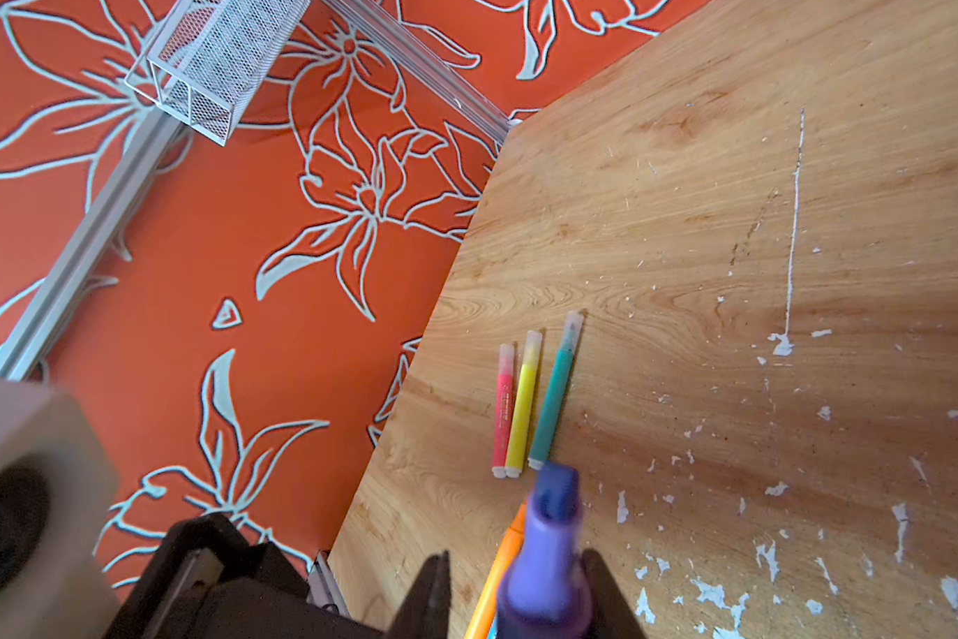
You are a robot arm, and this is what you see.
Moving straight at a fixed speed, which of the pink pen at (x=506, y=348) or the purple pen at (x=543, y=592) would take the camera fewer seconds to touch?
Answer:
the purple pen
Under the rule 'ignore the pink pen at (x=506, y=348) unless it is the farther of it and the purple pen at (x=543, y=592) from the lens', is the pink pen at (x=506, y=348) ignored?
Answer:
no
